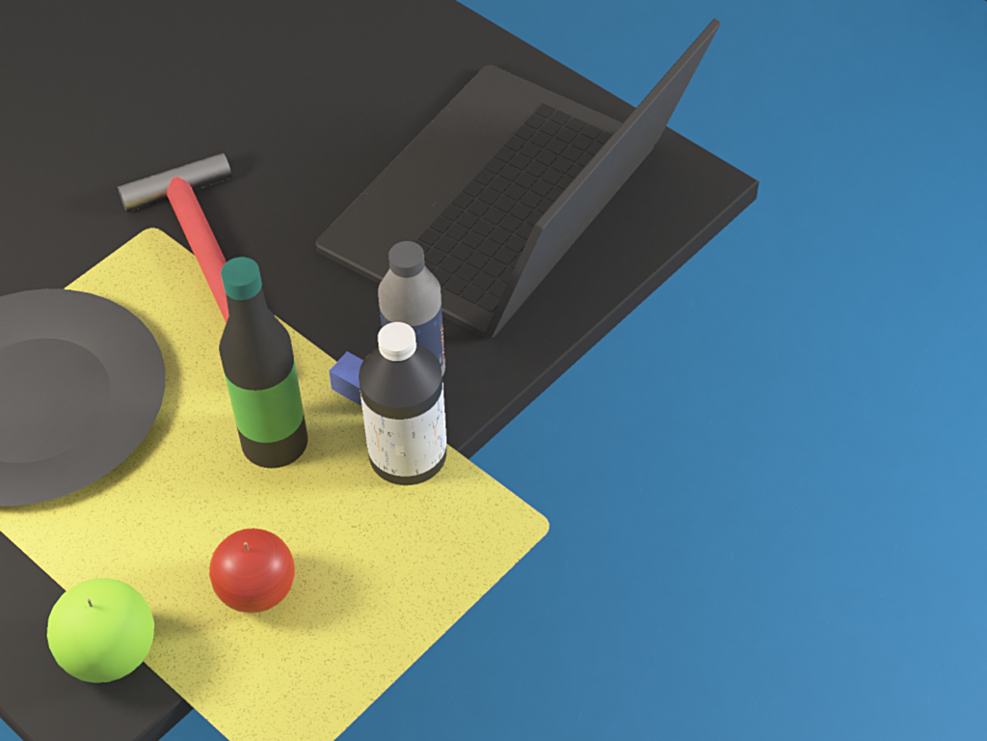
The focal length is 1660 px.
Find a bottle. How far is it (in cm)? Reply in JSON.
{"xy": [403, 408], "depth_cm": 137.0}
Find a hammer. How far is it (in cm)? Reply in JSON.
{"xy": [187, 211], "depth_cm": 162.9}
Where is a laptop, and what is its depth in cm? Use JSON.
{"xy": [501, 188], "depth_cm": 165.9}
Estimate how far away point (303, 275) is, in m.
1.61
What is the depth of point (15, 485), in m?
1.45
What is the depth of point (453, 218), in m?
1.64
